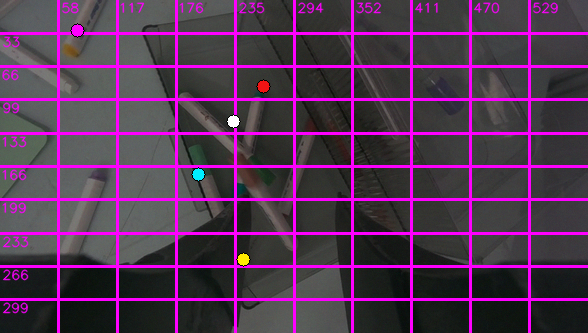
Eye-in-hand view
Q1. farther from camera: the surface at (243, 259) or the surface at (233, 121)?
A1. the surface at (233, 121)

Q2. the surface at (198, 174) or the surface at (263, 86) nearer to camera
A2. the surface at (198, 174)

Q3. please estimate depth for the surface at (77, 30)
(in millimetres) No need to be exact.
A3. 262mm

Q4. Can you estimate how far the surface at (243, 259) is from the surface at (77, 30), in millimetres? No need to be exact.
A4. 273mm

